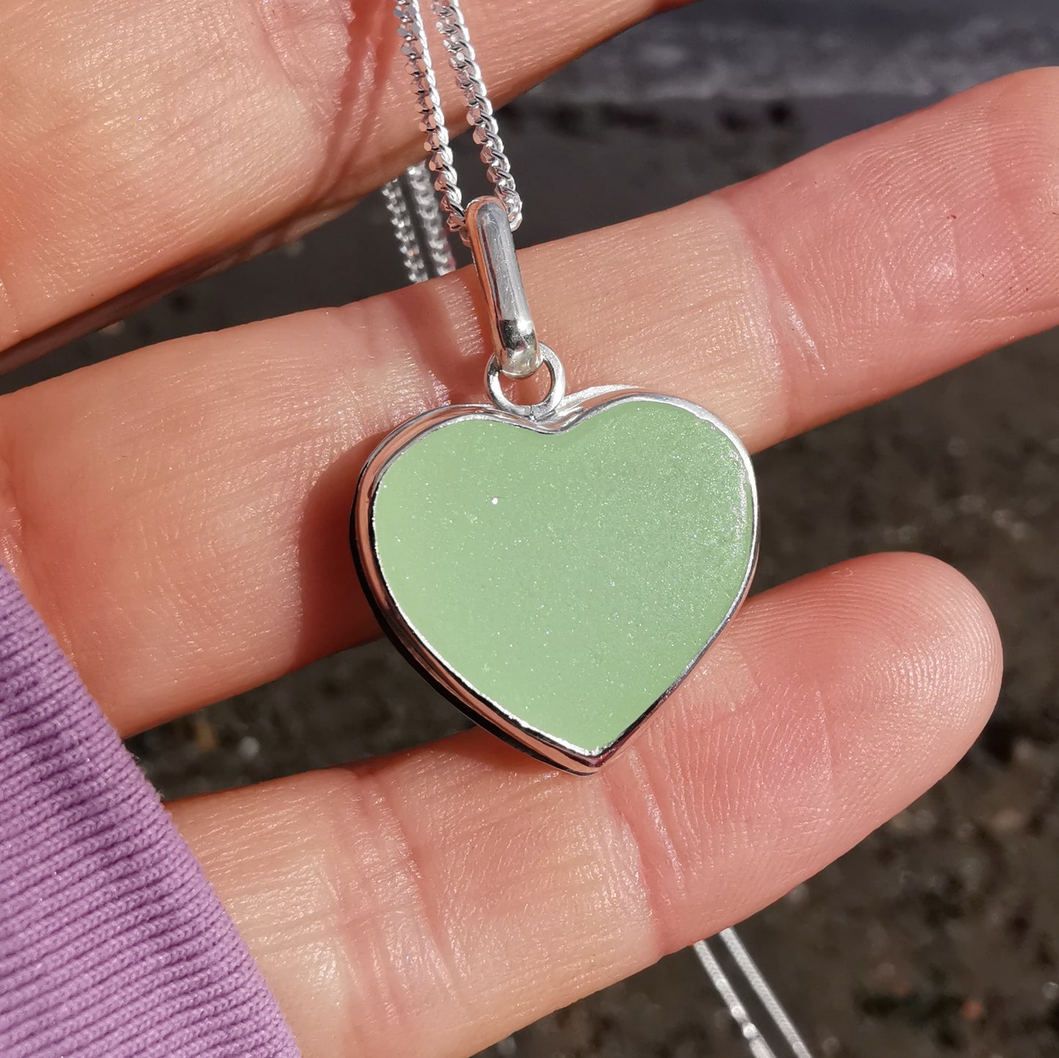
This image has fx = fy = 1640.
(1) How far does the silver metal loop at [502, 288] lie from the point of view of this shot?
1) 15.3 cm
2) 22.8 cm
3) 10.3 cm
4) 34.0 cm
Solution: 3) 10.3 cm
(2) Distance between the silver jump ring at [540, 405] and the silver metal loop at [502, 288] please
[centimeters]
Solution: 0.8 cm
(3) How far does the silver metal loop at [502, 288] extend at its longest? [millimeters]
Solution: 12 mm
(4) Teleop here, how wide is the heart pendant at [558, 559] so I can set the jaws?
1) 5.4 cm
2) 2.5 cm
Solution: 2) 2.5 cm
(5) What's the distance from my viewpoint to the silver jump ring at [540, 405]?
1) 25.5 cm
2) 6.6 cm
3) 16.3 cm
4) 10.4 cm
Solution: 4) 10.4 cm
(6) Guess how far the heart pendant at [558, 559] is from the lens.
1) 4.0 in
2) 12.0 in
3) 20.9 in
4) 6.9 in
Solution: 1) 4.0 in
